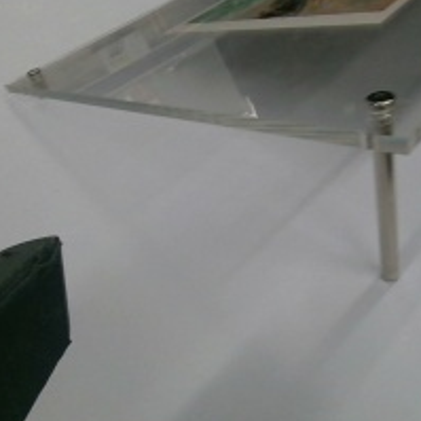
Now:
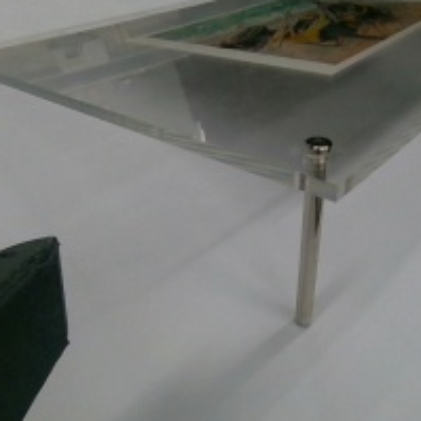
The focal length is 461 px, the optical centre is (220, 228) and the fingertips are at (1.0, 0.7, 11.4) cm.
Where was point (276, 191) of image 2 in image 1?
[343, 153]
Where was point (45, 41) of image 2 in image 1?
[89, 45]
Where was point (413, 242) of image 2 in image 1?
out of view
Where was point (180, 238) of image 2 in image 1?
[255, 214]
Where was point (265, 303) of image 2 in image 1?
[348, 263]
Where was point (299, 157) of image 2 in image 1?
[360, 116]
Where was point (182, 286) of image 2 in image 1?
[264, 260]
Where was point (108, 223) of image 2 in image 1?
[182, 212]
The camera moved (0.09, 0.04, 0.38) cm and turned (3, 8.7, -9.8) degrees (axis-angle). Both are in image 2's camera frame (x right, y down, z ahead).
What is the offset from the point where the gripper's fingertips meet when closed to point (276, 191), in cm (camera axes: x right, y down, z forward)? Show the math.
Match in image 1: (343, 153)
Lens distortion: small
Corrected for the turn = (343, 153) rotated by (-3, -8.7, 9.8) degrees = (279, 195)
Disparity in y = 195 − 191 = 4 px, too small to triangulate
Estimated depth ≈ 21.9 cm
Right of the camera = (x − centre x) × depth / focal length = (276 − 220) × 21.9 / 461 = 2.7 cm
Down from the camera = (y − centre y) × depth / focal length = (191 − 228) × 21.9 / 461 = -1.8 cm
From the fingertips = (right, down, depth) − fingertips = (2.7, -1.8, 21.9) − (1.0, 0.7, 11.4) = (1.7, -2.5, 10.5) cm
If I closed now, would that point be between the fingertips? no
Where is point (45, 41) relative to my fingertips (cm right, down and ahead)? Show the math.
Match in image 1: (89, 45)
Lens distortion: small
Corrected for the turn = (89, 45) rotated by (-3, -8.7, 9.8) degrees = (46, 38)
Disparity in y = 38 − 41 = -3 px, too small to triangulate
Estimated depth ≈ 28.7 cm
Right of the camera ≈ -11.0 cm
Down from the camera ≈ -11.8 cm
From the fingertips = (right, down, depth) − fingertips = (-11.0, -11.8, 28.7) − (1.0, 0.7, 11.4) = (-12.0, -12.5, 17.3) cm
If I closed now, would that point be between the fingertips? no
